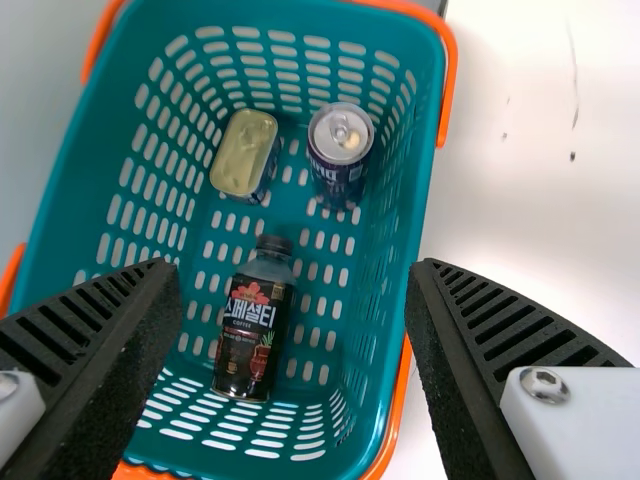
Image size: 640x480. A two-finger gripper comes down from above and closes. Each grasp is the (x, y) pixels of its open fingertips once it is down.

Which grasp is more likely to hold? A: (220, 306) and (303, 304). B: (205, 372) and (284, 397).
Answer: A

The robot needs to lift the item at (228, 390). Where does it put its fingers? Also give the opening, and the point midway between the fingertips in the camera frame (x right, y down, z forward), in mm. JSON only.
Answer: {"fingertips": [[221, 305], [299, 321]], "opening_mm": 85, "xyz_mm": [-63, 83, 408]}

